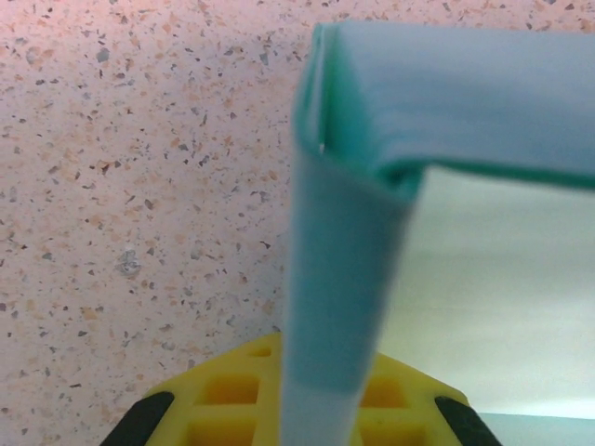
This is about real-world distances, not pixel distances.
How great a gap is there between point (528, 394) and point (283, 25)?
5.53 inches

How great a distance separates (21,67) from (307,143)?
99 mm

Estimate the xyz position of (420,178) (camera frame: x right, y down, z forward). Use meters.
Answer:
(0.038, -0.014, 0.112)

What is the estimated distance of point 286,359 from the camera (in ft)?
0.250

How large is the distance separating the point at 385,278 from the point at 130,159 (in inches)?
3.50

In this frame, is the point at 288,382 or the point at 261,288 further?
the point at 261,288

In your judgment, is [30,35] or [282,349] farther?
[30,35]

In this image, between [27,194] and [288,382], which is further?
[27,194]

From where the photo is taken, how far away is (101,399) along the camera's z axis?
107 mm

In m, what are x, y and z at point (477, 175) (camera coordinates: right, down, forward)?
(0.056, -0.015, 0.112)

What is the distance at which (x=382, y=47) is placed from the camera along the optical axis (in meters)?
0.120

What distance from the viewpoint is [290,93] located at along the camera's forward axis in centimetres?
11.9

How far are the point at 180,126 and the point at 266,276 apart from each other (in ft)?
0.184

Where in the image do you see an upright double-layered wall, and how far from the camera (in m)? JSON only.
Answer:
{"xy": [346, 279], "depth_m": 0.109}

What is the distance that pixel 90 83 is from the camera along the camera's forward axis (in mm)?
120

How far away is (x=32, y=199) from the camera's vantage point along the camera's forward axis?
0.114 metres

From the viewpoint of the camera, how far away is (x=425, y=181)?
11.2 cm

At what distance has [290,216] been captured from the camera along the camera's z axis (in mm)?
114
